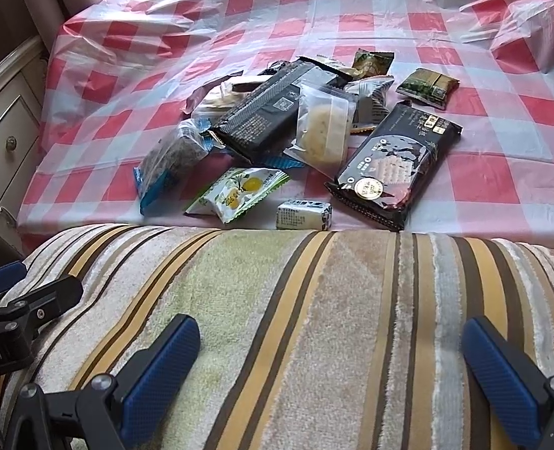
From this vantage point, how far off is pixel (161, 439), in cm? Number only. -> 8.1
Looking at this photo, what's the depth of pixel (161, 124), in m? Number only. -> 0.354
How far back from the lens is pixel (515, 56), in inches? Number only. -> 10.8
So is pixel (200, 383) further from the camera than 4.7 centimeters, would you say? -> Yes
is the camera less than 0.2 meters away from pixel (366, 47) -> No
